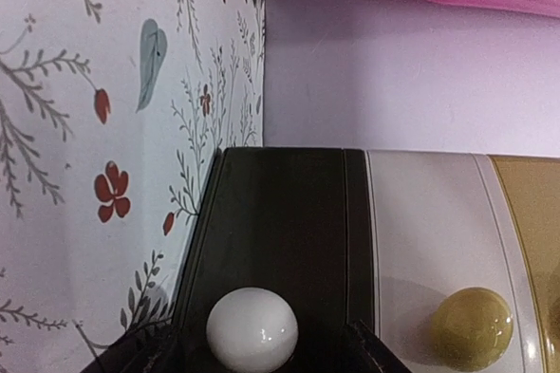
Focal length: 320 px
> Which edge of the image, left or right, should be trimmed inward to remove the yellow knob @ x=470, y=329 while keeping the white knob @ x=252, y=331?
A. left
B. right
B.
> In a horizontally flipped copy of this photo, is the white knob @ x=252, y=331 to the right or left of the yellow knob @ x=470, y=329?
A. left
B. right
B.
